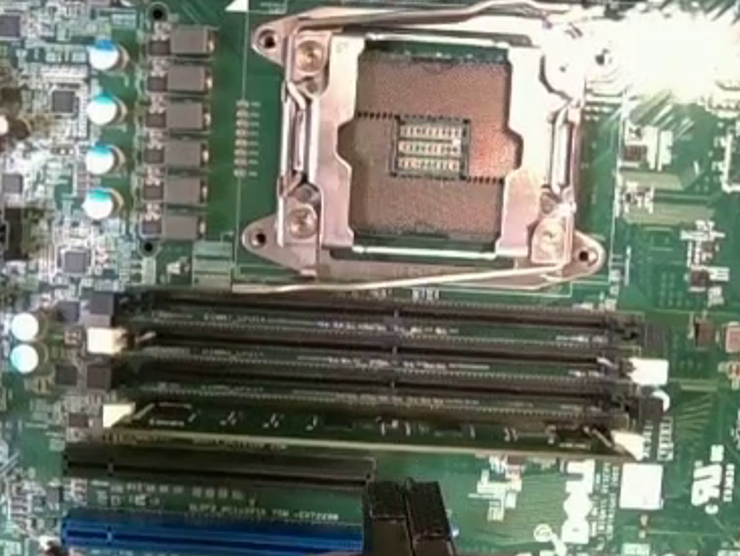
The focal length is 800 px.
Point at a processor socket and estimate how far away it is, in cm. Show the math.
Pixel: (417, 146)
Edges: (282, 153), (577, 140)
Size in pixels = sqrt((577 - 282)^2 + (153 - 140)^2) = 295 px
Real size: about 8.2 cm
Depth = focal length * real size / size in pixels = 800 * 8.2 / 295 = 22.2 cm
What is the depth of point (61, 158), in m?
0.230
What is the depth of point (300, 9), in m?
0.225
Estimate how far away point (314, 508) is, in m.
0.236
